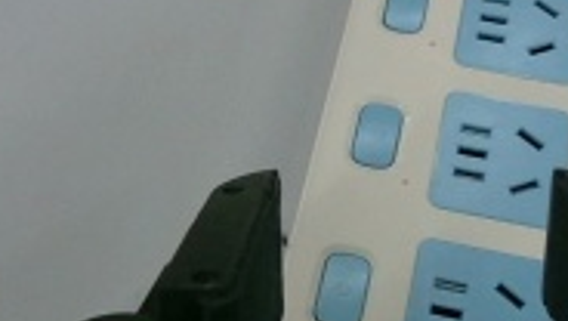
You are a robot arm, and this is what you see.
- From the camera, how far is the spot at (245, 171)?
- It's about 8.3 inches away.
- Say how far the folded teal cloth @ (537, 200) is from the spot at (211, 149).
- No folded teal cloth in view, so I can't say.
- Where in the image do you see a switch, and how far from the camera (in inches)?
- (341, 288), 6.3 inches
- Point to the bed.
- I don't see the bed anywhere in the frame.
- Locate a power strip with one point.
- (461, 174)
